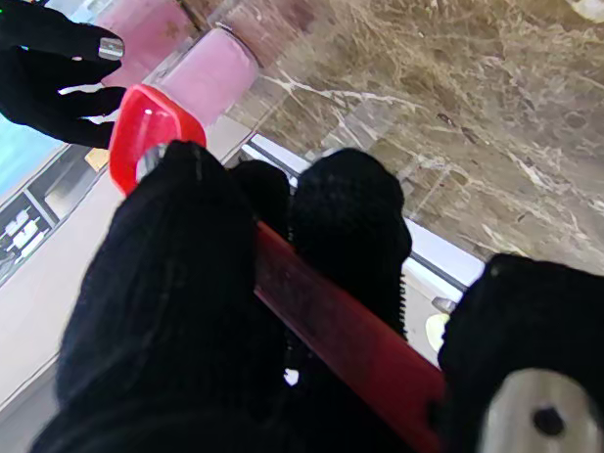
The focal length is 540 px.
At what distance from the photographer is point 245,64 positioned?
457 millimetres

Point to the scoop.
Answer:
(147,132)

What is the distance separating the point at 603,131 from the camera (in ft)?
0.743

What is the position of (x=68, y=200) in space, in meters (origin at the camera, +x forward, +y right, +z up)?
(1.048, -0.451, 0.051)

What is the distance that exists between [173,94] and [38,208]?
74.2cm

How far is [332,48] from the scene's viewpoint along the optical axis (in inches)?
13.29

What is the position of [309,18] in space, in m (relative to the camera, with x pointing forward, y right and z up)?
(0.322, 0.005, 0.126)

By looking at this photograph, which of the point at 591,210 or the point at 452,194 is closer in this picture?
the point at 591,210

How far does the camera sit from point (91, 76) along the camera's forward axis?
0.393 metres

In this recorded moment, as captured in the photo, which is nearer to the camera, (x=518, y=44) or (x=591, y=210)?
(x=518, y=44)

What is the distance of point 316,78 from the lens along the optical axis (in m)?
0.396

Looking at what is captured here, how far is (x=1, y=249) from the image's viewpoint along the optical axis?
3.410 ft

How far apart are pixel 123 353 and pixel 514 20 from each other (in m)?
0.200

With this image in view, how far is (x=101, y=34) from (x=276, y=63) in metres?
0.132

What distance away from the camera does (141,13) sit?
474 mm

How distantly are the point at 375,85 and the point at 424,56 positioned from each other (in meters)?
0.068

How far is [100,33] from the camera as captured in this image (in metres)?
0.363
